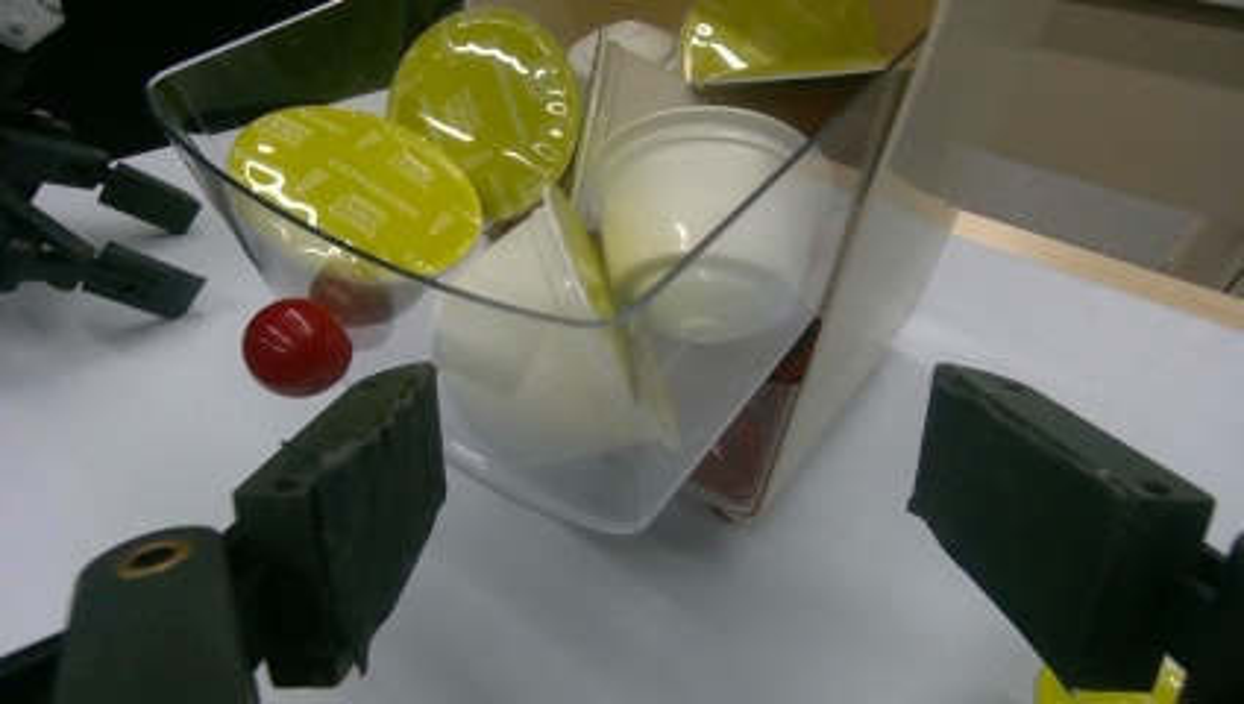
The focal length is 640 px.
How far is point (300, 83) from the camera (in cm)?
14.8
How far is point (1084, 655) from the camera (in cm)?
6.7
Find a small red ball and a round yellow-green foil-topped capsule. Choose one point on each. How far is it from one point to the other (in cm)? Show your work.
Small red ball: pixel (294, 341), depth ≈ 10.5 cm
Round yellow-green foil-topped capsule: pixel (485, 89), depth ≈ 15.7 cm
Offset in the image plane ≈ 6.7 cm
Depth offset = 15.7 - 10.5 = 5.2 cm
Straight-line distance = √(offset in the image plane² + depth offset²) = √(6.7² + 5.2²) = 8.5 cm
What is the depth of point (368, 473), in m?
0.07
